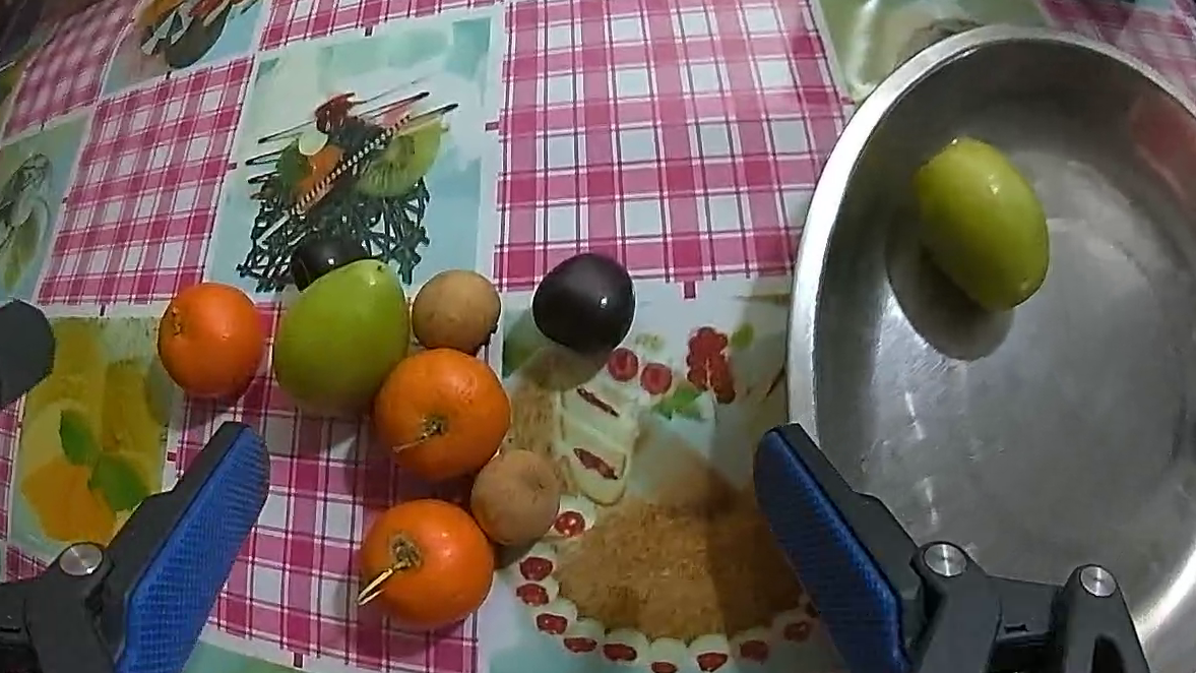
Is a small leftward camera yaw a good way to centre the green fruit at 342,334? yes
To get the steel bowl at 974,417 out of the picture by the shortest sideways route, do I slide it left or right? right
